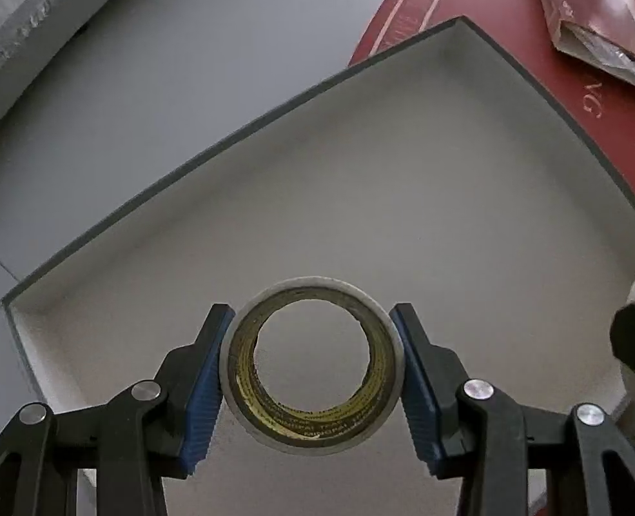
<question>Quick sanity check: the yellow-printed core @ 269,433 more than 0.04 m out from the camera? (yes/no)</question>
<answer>Yes</answer>
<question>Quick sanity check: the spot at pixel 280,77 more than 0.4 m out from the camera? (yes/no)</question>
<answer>Yes</answer>
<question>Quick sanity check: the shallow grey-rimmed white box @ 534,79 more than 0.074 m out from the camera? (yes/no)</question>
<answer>Yes</answer>
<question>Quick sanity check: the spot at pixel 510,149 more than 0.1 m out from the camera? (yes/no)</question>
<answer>Yes</answer>
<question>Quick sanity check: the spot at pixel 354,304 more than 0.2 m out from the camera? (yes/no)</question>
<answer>No</answer>
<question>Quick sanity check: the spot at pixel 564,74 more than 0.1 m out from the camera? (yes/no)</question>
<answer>Yes</answer>
